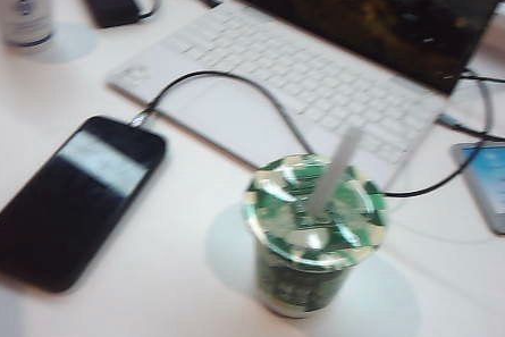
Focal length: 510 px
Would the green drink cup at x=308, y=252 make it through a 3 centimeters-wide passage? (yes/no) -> No.
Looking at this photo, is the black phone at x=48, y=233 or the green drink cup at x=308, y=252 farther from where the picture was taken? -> The black phone lies farther out.
